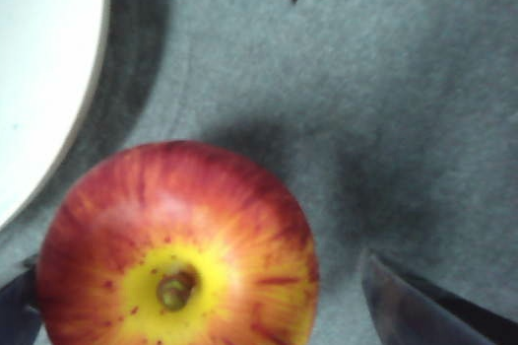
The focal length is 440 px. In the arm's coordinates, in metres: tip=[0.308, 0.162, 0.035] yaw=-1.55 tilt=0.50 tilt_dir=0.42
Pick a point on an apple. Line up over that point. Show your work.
Apple: pixel (178, 277)
Spot straight below the gripper: (210, 261)
Gap right in the picture: about 0.001 m
Gap up in the picture: about 0.000 m
Picture right, in the arm's axes = (cos(yaw), sin(yaw)) = (cos(-1.55), sin(-1.55)) = (0.021, -1.000)
Picture up, in the arm's axes = (-sin(yaw), cos(yaw)) = (1.000, 0.021)
Move = gap right * picture right + gap up * picture up = 0.001 * (0.021, -1.000) + 0.000 * (1.000, 0.021) = (0.000, -0.001) m
New position = tip + move = (0.308, 0.162) + (0.000, -0.001) = (0.308, 0.161) m
Length of the move = sqrt(0.000^2 + (-0.001)^2) = 0.001 m
Lined up already (within 0.02 m)? 0.001 < 0.02, so yes
